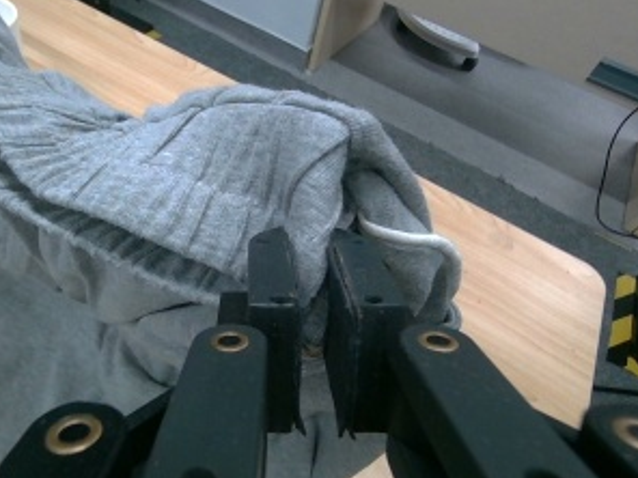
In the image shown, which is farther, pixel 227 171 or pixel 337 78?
pixel 337 78

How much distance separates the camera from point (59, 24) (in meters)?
0.55

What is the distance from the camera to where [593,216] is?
1533 millimetres

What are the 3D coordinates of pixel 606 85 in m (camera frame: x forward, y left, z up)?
(1.324, -0.753, 0.407)

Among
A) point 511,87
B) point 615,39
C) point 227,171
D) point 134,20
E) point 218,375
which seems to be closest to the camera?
point 218,375

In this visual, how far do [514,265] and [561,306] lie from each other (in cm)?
5.3

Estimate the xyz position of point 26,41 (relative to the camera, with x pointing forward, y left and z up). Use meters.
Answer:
(0.514, 0.346, 0.235)

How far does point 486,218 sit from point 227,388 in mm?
483

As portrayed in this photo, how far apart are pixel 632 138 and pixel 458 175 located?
0.83m

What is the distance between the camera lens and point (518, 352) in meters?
0.41

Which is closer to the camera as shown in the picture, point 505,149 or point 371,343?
point 371,343

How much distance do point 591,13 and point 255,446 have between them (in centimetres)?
148.4

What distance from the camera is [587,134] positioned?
1830 mm

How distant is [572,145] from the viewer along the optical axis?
1.76 meters

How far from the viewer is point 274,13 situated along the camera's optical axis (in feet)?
5.34

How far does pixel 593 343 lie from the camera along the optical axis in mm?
435

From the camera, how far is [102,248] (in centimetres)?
13.4
